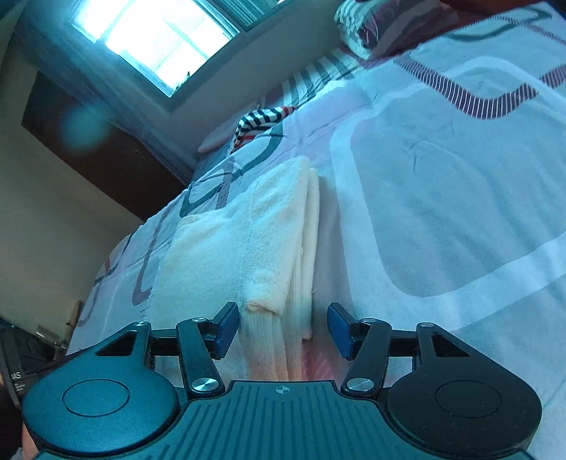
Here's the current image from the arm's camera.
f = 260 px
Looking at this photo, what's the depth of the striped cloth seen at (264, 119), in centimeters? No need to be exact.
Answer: 85cm
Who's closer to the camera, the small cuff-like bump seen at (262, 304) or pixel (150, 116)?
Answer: The small cuff-like bump seen at (262, 304)
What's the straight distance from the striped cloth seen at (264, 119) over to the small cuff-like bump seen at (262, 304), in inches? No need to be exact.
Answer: 33in
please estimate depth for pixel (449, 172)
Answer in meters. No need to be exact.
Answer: 0.16m
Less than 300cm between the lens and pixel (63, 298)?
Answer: Yes
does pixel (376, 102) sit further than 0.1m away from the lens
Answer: Yes
